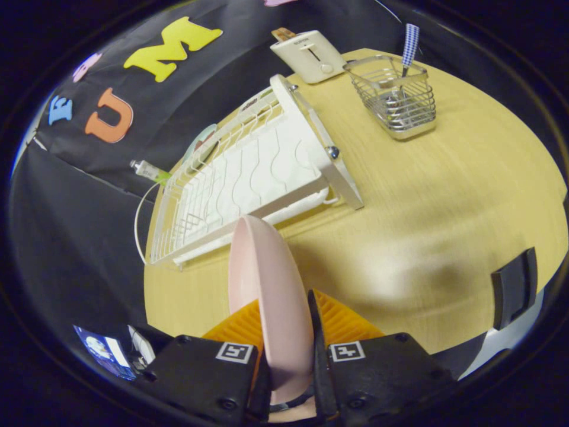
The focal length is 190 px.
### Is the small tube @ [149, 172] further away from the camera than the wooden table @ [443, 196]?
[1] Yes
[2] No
1

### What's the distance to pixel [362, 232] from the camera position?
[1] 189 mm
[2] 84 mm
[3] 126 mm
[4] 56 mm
1

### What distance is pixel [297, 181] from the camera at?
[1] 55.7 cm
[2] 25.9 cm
2

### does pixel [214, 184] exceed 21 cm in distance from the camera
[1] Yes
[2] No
1

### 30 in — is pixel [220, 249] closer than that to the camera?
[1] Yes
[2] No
1

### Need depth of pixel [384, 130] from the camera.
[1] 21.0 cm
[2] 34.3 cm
1

